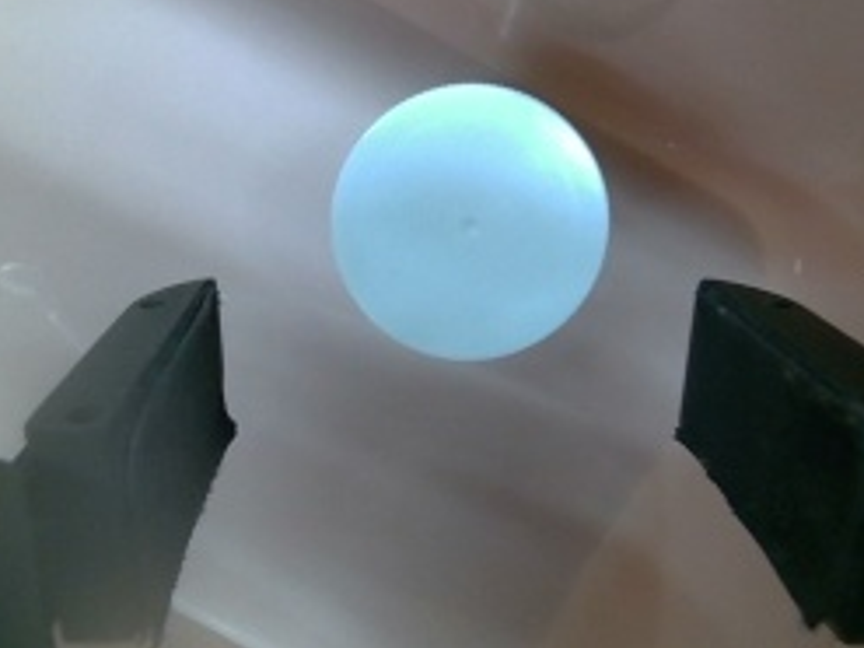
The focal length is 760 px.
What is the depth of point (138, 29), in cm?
16.1
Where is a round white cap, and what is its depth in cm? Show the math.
Position in the image: (470, 222)
Endpoints: (330, 222), (606, 222)
Size in pixels = 606 - 330 = 276 px
Physical size: about 4.0 cm
Distance = focal length * physical size / size in pixels = 760 * 4.0 / 276 = 11.0 cm
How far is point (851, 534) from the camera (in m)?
0.07
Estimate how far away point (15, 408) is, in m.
0.18
